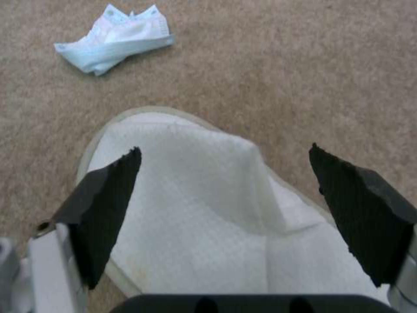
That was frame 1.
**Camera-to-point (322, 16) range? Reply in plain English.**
From where the picture was taken, point (322, 16) is about 281 mm away.

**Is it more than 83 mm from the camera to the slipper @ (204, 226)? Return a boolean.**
true

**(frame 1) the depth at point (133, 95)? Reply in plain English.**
From the lens, point (133, 95) is about 230 mm away.

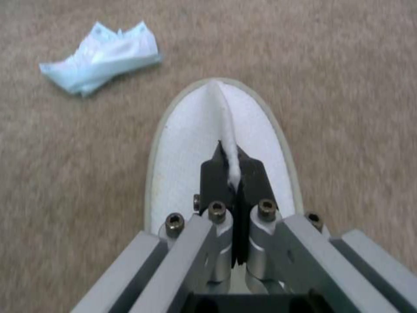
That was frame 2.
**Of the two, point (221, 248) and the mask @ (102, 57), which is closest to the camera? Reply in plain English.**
Checking point (221, 248) against the mask @ (102, 57), the one with less depth is point (221, 248).

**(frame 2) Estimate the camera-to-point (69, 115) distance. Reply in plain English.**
The depth of point (69, 115) is 229 mm.

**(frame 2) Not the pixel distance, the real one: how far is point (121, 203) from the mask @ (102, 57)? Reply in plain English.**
distance from point (121, 203) to the mask @ (102, 57) is roughly 142 mm

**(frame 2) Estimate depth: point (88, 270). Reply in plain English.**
The z-distance from the camera to point (88, 270) is 153 mm.

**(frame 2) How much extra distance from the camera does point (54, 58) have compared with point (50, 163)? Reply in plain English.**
The additional distance from the camera to point (54, 58), beyond point (50, 163), is 82 mm.

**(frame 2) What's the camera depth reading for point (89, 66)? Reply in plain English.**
Seen from the camera, point (89, 66) lies at a depth of 237 mm.

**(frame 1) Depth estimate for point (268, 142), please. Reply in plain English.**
From the lens, point (268, 142) is about 193 mm away.

